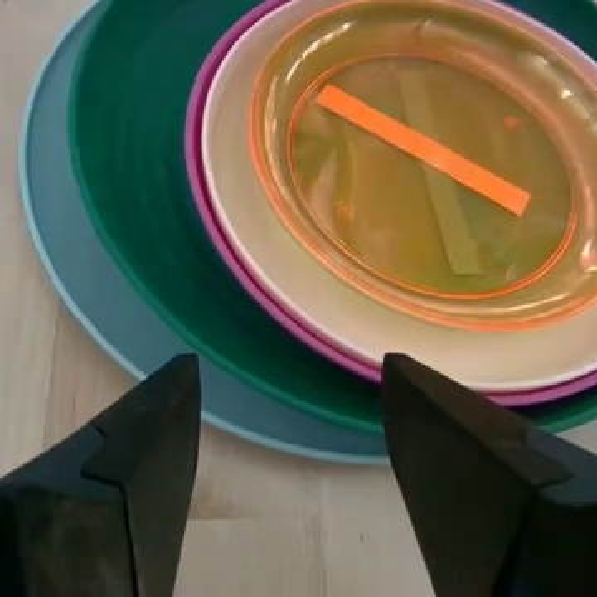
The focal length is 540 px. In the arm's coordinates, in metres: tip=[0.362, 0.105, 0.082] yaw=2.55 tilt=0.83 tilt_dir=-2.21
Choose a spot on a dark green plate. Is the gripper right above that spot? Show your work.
Dark green plate: pixel (130, 198)
Spot straight below the gripper: (253, 467)
Offset right in the image: about -0.046 m
Offset up in the image: about 0.084 m
Image right, in the arm's axes = (cos(yaw), sin(yaw)) = (cos(2.55), sin(2.55)) = (-0.830, 0.558)
Image up, in the arm's axes = (-sin(yaw), cos(yaw)) = (-0.558, -0.830)
Move = offset right * image right + offset up * image up = -0.046 * (-0.830, 0.558) + 0.084 * (-0.558, -0.830) = (-0.009, -0.095) m
Goal = tip + move = (0.362, 0.105) + (-0.009, -0.095) = (0.353, 0.010) m
Length of the move = sqrt((-0.009)^2 + (-0.095)^2) = 0.095 m
Lined up (within 0.02 m)? 0.095 >= 0.02, so no
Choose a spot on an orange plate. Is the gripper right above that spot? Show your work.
Orange plate: pixel (456, 158)
Spot straight below the gripper: (253, 467)
Offset right in the image: about 0.082 m
Offset up in the image: about 0.119 m
Image right, in the arm's axes = (cos(yaw), sin(yaw)) = (cos(2.55), sin(2.55)) = (-0.830, 0.558)
Image up, in the arm's axes = (-sin(yaw), cos(yaw)) = (-0.558, -0.830)
Move = offset right * image right + offset up * image up = 0.082 * (-0.830, 0.558) + 0.119 * (-0.558, -0.830) = (-0.134, -0.053) m
Goal = tip + move = (0.362, 0.105) + (-0.134, -0.053) = (0.228, 0.052) m
Length of the move = sqrt((-0.134)^2 + (-0.053)^2) = 0.144 m
Lined up (within 0.02 m)? 0.144 >= 0.02, so no
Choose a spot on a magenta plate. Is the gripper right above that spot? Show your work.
Magenta plate: pixel (204, 216)
Spot straight below the gripper: (253, 467)
Offset right in the image: about -0.019 m
Offset up in the image: about 0.074 m
Image right, in the arm's axes = (cos(yaw), sin(yaw)) = (cos(2.55), sin(2.55)) = (-0.830, 0.558)
Image up, in the arm's axes = (-sin(yaw), cos(yaw)) = (-0.558, -0.830)
Move = offset right * image right + offset up * image up = -0.019 * (-0.830, 0.558) + 0.074 * (-0.558, -0.830) = (-0.026, -0.072) m
Goal = tip + move = (0.362, 0.105) + (-0.026, -0.072) = (0.336, 0.033) m
Length of the move = sqrt((-0.026)^2 + (-0.072)^2) = 0.077 m
Lined up (within 0.02 m)? 0.077 >= 0.02, so no
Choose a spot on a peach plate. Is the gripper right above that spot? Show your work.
Peach plate: pixel (256, 249)
Spot straight below the gripper: (253, 467)
Offset right in the image: about -0.002 m
Offset up in the image: about 0.062 m
Image right, in the arm's axes = (cos(yaw), sin(yaw)) = (cos(2.55), sin(2.55)) = (-0.830, 0.558)
Image up, in the arm's axes = (-sin(yaw), cos(yaw)) = (-0.558, -0.830)
Move = offset right * image right + offset up * image up = -0.002 * (-0.830, 0.558) + 0.062 * (-0.558, -0.830) = (-0.033, -0.053) m
Goal = tip + move = (0.362, 0.105) + (-0.033, -0.053) = (0.329, 0.052) m
Length of the move = sqrt((-0.033)^2 + (-0.053)^2) = 0.062 m
Lined up (within 0.02 m)? 0.062 >= 0.02, so no
